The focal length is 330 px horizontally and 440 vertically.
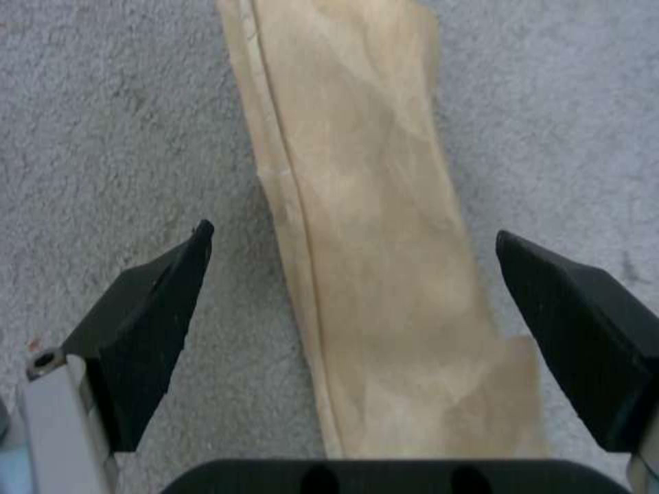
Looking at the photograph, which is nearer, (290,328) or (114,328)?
(114,328)

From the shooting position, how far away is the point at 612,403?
2.96 inches

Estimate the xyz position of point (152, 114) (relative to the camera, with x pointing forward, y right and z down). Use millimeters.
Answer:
(161, -87, -48)

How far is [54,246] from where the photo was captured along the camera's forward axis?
0.152m

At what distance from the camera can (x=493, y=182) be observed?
0.175m

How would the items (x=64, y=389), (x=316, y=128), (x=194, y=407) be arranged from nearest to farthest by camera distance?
(x=64, y=389)
(x=316, y=128)
(x=194, y=407)

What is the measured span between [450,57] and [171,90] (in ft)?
0.473

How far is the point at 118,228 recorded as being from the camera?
0.156 meters

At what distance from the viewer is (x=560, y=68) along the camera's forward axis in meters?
0.184

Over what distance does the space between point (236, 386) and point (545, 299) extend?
127mm

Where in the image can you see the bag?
(384, 274)

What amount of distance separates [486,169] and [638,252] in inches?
3.58

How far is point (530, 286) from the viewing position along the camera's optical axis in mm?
106

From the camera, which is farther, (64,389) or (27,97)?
(27,97)

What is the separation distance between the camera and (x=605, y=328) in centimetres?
7.7

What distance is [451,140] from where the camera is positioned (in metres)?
0.175

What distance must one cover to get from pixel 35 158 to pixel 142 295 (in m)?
0.118

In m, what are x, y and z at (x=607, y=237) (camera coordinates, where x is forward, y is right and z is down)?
(0.179, 0.149, -0.003)
